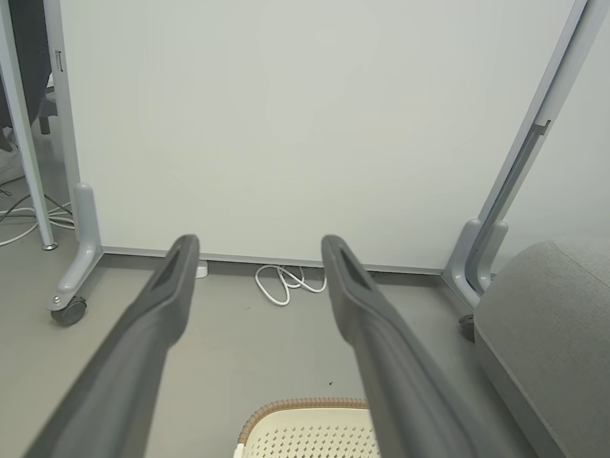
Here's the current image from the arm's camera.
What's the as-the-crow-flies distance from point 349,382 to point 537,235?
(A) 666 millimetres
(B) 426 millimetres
(A) 666 millimetres

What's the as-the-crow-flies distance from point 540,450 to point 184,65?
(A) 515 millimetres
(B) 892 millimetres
(B) 892 millimetres

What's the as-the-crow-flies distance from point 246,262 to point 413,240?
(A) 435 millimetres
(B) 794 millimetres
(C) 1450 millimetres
(A) 435 millimetres

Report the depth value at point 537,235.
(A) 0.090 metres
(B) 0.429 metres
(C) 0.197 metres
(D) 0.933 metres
(D) 0.933 metres

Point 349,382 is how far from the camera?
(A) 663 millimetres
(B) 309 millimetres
(A) 663 millimetres

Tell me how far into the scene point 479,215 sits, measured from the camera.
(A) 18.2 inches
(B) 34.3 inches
(B) 34.3 inches

